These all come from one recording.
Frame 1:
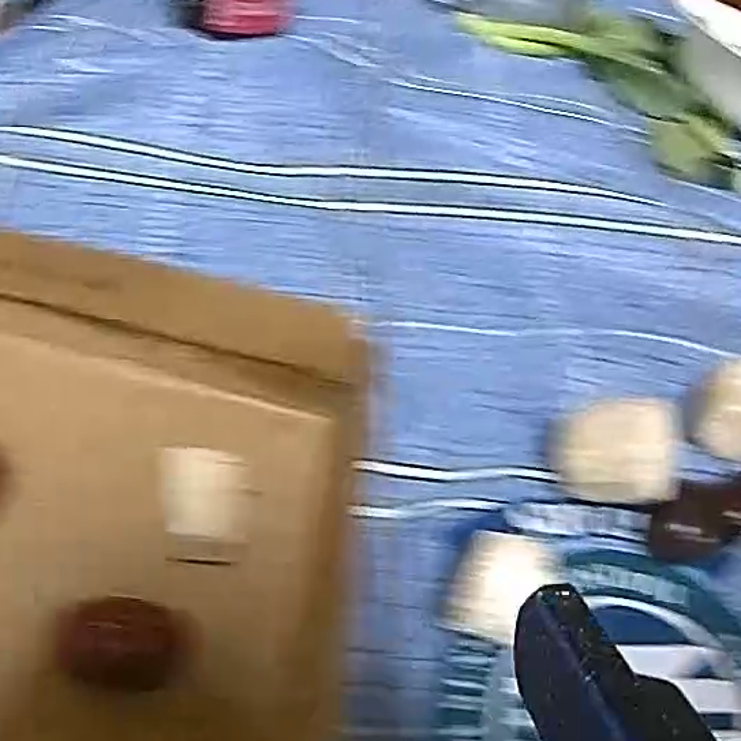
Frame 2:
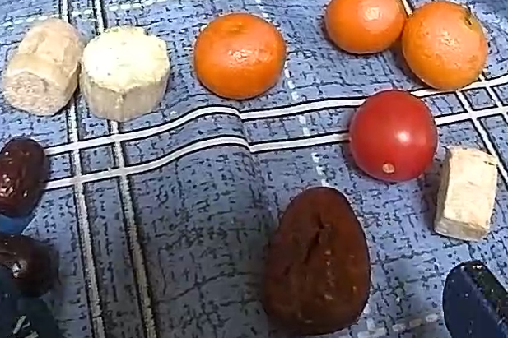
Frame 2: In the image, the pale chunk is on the right.
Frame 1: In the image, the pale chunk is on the left.
